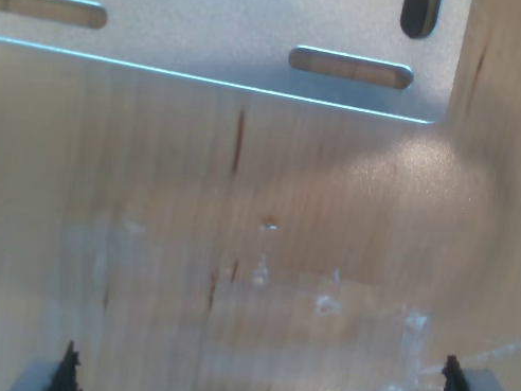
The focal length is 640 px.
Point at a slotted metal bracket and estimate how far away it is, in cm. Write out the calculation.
Location: (227, 24)
Edge pixels: (20, 40), (462, 40)
Span in pixels = 462 - 20 = 442 px
Real span: about 10.9 cm
Distance from the camera = focal length * real span / span in pixels = 640 * 10.9 / 442 = 15.8 cm
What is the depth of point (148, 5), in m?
0.16
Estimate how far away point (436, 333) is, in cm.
17.9
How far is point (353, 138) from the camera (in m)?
0.17
